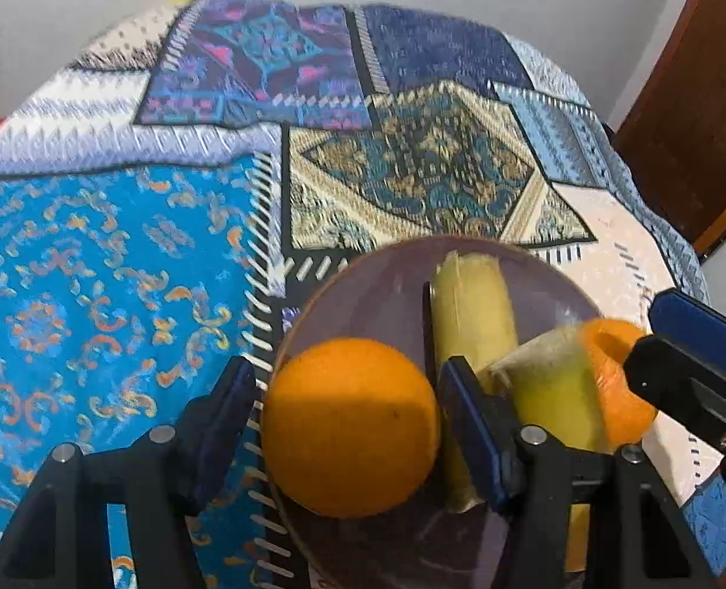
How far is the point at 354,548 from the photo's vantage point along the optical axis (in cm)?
11.6

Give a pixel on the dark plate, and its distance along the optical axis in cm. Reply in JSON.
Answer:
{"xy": [367, 280], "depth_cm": 17.0}

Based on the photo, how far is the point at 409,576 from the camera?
0.373ft

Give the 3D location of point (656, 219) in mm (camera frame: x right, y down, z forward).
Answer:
(322, -74, 295)

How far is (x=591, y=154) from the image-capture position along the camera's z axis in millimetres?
332

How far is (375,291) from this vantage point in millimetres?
169

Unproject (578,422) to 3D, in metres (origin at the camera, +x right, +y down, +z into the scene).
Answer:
(0.068, 0.042, 0.096)

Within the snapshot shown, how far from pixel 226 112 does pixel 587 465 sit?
0.980 ft

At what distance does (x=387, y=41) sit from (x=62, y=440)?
0.458m

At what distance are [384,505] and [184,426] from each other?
0.064 metres

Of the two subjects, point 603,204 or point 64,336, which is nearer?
point 64,336

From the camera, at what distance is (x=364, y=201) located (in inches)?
9.10

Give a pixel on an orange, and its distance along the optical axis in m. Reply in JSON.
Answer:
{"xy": [349, 427], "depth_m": 0.099}

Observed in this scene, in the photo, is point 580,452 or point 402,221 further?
point 402,221

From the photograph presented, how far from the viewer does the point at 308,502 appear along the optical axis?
0.329 ft

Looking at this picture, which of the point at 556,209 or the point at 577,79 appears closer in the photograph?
the point at 556,209

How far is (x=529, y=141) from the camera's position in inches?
12.04

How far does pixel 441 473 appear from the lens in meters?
0.136

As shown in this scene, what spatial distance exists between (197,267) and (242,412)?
0.096 metres
